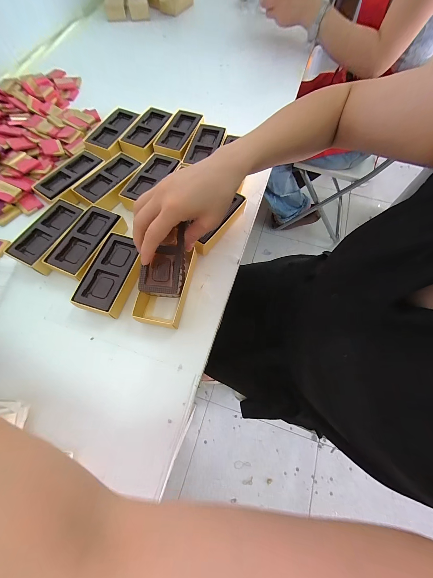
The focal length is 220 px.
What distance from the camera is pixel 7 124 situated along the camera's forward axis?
41.5cm

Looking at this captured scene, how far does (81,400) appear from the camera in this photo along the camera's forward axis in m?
0.261

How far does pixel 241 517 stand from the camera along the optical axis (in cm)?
13.7

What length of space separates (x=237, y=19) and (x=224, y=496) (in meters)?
1.512

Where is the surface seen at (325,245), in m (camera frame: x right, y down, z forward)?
(0.585, -0.233, 1.172)

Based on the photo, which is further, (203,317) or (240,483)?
(240,483)

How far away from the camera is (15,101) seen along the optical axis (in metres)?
0.427

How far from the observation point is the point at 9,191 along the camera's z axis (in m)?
0.368

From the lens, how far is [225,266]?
0.340 m

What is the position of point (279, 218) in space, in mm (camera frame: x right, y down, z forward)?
(318, -353, 1100)

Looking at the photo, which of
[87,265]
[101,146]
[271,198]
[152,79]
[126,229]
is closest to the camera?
[87,265]

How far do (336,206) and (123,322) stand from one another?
4.465 feet

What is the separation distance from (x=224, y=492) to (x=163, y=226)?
94.5 cm

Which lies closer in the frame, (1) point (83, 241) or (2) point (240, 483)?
(1) point (83, 241)

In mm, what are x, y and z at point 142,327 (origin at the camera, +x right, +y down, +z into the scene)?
(-100, 52, 301)

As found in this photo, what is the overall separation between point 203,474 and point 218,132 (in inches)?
40.65

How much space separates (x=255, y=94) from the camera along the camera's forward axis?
0.785 m

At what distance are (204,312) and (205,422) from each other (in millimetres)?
758

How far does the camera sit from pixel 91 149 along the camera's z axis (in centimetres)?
39.2

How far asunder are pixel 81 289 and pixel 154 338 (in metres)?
0.114

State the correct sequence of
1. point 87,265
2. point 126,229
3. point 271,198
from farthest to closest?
point 271,198 > point 126,229 > point 87,265

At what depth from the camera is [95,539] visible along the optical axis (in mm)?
122

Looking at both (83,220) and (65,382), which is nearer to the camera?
(65,382)
